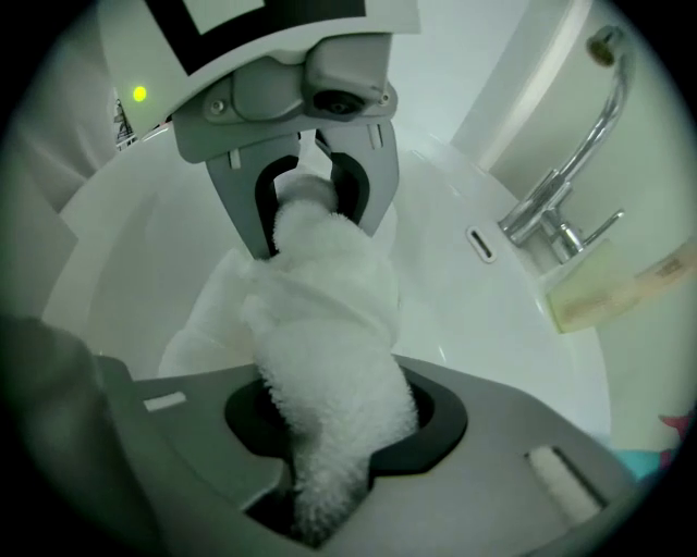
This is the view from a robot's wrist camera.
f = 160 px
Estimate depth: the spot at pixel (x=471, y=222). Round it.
18 cm
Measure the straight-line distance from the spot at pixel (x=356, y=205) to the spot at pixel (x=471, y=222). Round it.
18 cm
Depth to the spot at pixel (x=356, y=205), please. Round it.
10 cm
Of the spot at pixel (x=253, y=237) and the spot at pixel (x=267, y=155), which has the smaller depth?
The spot at pixel (x=267, y=155)
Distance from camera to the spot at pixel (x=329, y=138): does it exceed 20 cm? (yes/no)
No
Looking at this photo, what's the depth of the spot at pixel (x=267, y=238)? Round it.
10 cm
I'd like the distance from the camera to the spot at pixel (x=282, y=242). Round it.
9 cm
